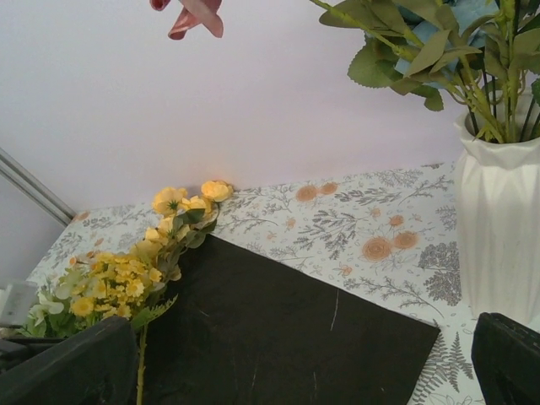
(1) If we drive the gripper forward 0.34 meters, do the fingertips stop short of the point where they'd be even with the vase? Yes or no?
Solution: no
(2) If the gripper stays put, must the vase move to the right to align with it? Yes or no?
Solution: no
